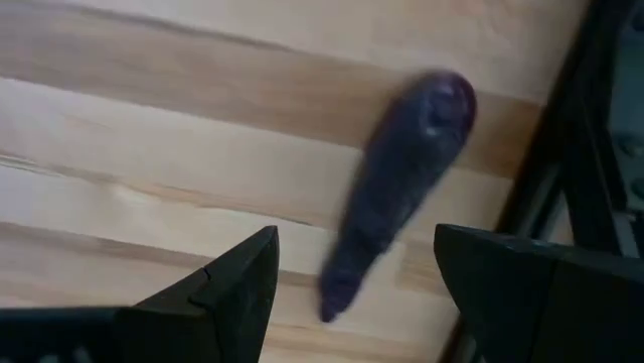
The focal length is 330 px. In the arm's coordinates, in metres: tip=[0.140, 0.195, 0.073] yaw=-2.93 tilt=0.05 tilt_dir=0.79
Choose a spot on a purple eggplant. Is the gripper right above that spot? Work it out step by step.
Purple eggplant: at (404, 182)
Where the gripper would land: (354, 159)
Gap right in the image ≈ 0.026 m
Gap up in the image ≈ -0.004 m
Image right, in the arm's axes = (cos(yaw), sin(yaw)) = (cos(-2.93), sin(-2.93)) = (-0.978, -0.210)
Image up, in the arm's axes = (-sin(yaw), cos(yaw)) = (0.210, -0.978)
Move = gap right × image right + gap up × image up = 0.026 × (-0.978, -0.210) + (-0.004) × (0.210, -0.978) = (-0.026, -0.002) m
New position = tip + move = (0.140, 0.195) + (-0.026, -0.002) = (0.114, 0.193) m
Distance to move = √((-0.026)² + (-0.002)²) = 0.026 m
Lined up (within 0.02 m)? 0.026 ≥ 0.02, so no
